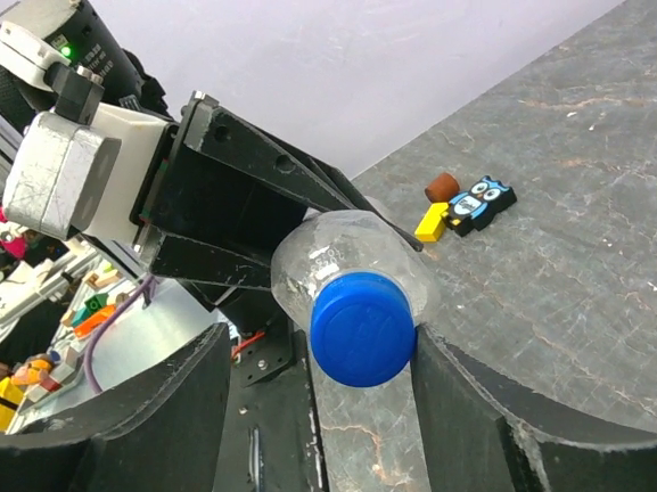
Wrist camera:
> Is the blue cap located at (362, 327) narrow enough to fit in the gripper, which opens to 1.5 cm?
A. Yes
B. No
B
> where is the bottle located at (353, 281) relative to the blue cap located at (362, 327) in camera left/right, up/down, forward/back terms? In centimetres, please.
left 0.2 cm; up 1.3 cm; forward 0.5 cm
